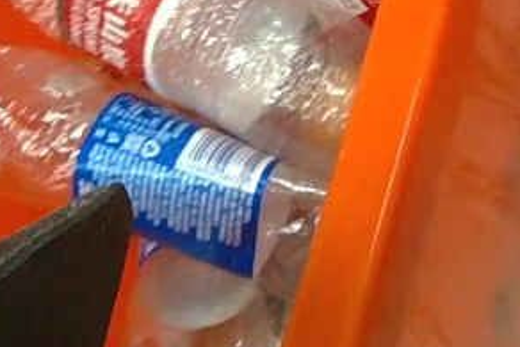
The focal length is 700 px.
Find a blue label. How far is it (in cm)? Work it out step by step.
Location: (196, 182)
Endpoints: (83, 142), (257, 217)
Span in the image = √((257 − 83)² + (217 − 142)²) = 189 px
Real span ≈ 7.6 cm
Depth = focal length × real span ÷ span in the image = 700 × 7.6 ÷ 189 = 28.1 cm
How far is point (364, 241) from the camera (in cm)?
14.9
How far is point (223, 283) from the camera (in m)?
0.301
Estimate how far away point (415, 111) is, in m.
0.155
